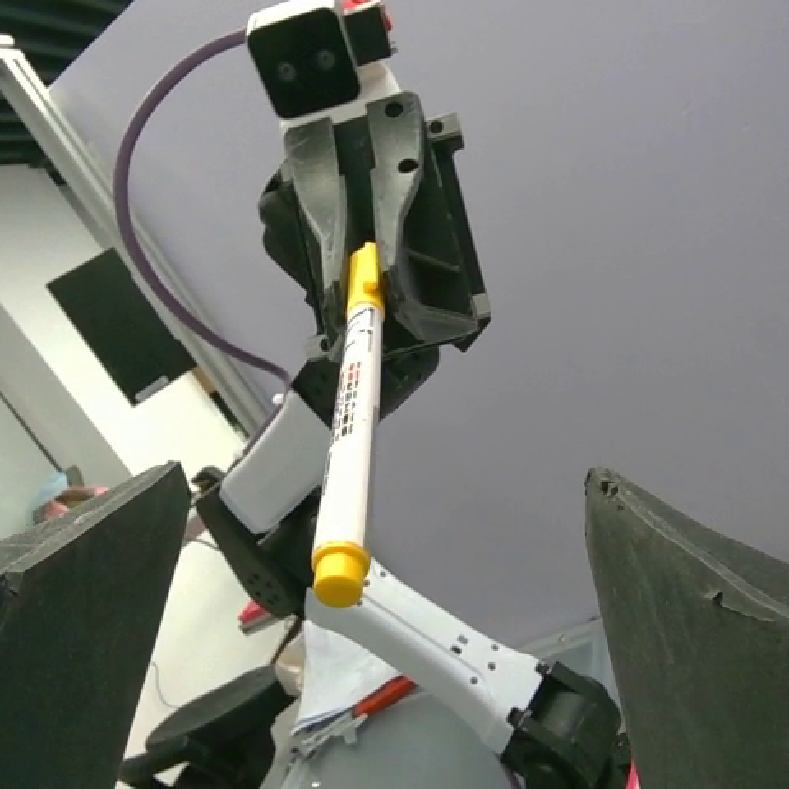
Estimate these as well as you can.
Can you tell how far the yellow-capped marker located at (x=341, y=558) is from the camera? 0.126 m
Left/right offset of the yellow-capped marker located at (x=341, y=558) with respect to the end effector? 0.006 m to the left
